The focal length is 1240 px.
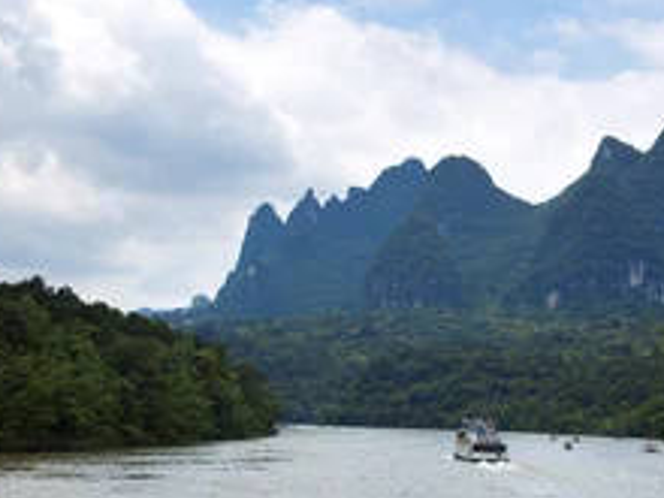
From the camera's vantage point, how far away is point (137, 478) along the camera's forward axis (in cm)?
6198

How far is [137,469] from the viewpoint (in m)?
71.3

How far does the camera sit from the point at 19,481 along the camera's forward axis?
56771 mm

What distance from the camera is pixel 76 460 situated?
81470 mm
